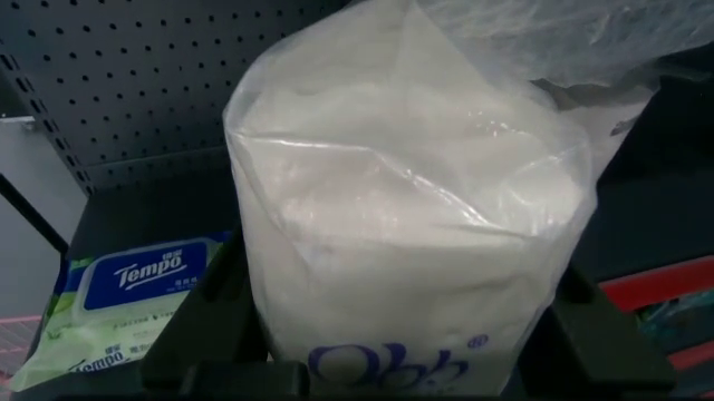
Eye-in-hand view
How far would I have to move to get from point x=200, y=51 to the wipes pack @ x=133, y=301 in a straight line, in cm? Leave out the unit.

28.9

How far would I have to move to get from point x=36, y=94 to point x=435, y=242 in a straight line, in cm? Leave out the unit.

53.3

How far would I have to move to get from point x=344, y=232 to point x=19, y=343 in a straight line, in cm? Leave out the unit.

76.9

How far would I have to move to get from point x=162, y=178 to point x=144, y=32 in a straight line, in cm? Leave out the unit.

19.7

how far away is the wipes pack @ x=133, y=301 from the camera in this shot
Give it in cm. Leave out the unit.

30.5

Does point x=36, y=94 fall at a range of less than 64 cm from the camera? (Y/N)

Y.

